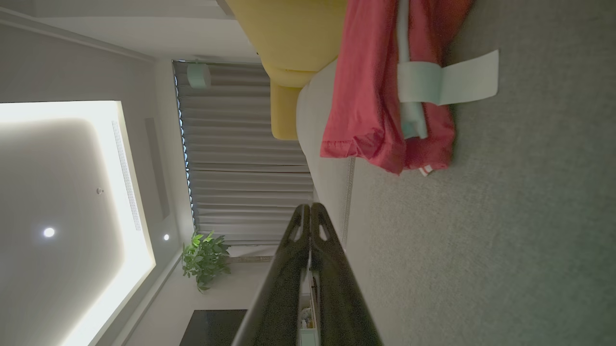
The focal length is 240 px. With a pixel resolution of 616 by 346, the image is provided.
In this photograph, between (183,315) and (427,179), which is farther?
(183,315)

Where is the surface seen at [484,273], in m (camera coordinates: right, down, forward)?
(0.100, 0.046, 0.131)

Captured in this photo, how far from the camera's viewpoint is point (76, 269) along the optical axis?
216.8 cm

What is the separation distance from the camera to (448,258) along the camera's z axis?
0.158 m

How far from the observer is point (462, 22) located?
14.8 centimetres

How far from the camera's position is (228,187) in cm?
386.0

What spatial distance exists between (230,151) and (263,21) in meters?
3.267

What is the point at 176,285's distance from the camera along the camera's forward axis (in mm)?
3288

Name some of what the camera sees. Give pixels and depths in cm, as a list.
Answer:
- potted plant (205,259): 327.4 cm
- strip (447,83): 14.7 cm
- garment (365,95): 17.4 cm
- lit ceiling panel (63,216): 204.3 cm

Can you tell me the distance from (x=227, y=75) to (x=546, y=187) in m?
3.803

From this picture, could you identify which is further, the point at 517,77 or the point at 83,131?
the point at 83,131

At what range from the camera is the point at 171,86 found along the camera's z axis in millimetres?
3259

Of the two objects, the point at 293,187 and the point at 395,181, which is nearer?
the point at 395,181

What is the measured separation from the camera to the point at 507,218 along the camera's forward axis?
119mm

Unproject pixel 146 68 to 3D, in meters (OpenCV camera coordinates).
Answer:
(-2.118, -1.617, 3.027)

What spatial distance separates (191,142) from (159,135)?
0.445 metres

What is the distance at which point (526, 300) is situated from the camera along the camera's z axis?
109 mm

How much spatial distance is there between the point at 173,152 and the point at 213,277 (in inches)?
77.52
